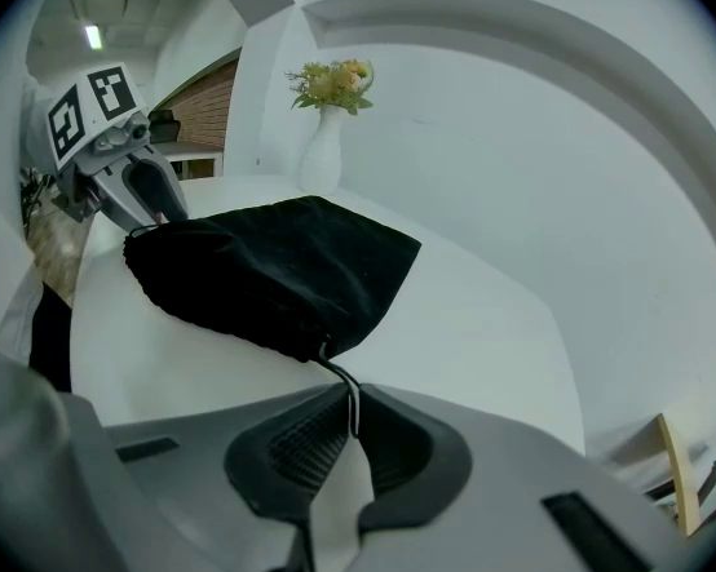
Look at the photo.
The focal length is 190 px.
Tell me how far it is between point <261, 380> and point <259, 176>. Answer in millimeters. Tell me briefly. -> Close to 557 millimeters.
How far away does point <487, 191> sit from the point where this was shot? Answer in millimeters. Tell me briefly. -> The camera is 500 millimeters from point <487, 191>.
Estimate how far from the lens point <502, 225> is. Answer in millimeters. Tell me briefly. -> 514 millimeters.
Check whether the distance from the camera to point <234, 141> is below 2000 millimeters. -> Yes
Range to point <261, 380>? Answer in millimeters. Tell me briefly. -> It's 113 millimeters away.
